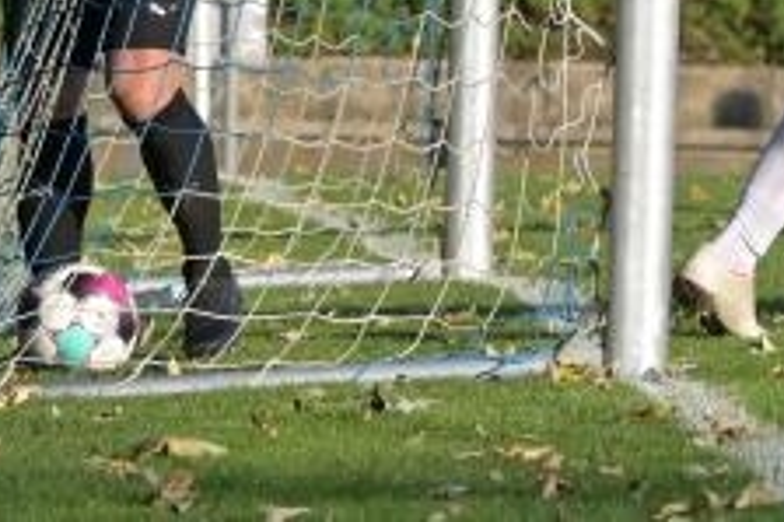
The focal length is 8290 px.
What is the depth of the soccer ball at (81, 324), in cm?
1659.4
